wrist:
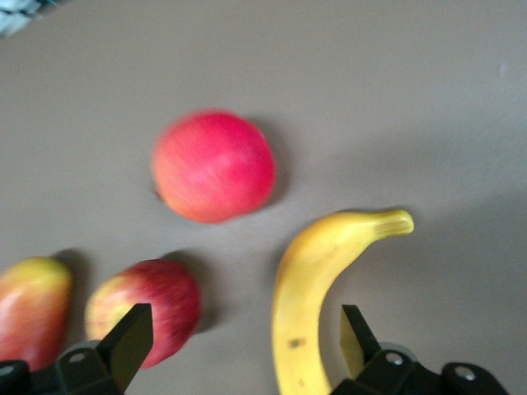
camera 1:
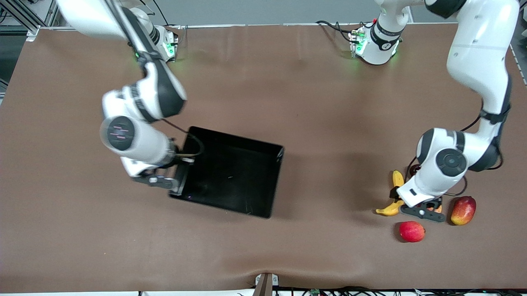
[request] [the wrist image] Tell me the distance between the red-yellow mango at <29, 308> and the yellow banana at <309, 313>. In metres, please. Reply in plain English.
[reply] They're about 0.215 metres apart.
